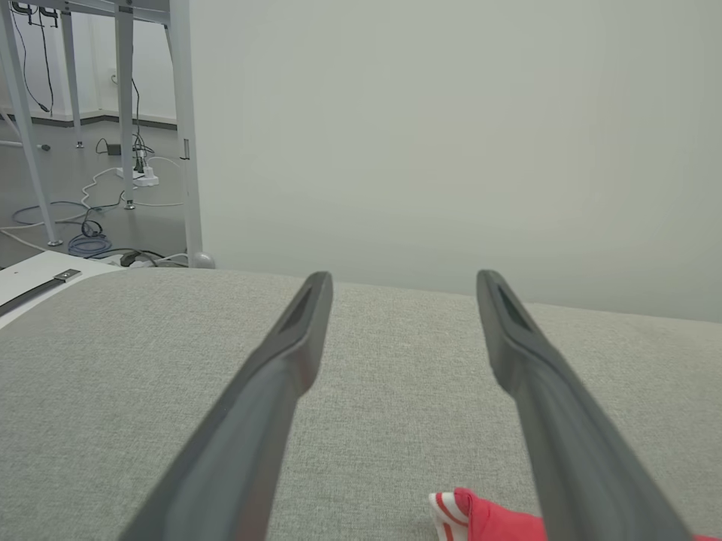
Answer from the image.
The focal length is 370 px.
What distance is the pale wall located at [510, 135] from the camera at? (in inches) 22.6
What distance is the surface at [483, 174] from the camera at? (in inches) 24.0
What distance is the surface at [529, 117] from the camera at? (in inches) 22.0
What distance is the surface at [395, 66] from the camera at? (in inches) 21.3
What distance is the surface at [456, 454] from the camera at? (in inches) 10.1
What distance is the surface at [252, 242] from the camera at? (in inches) 28.0
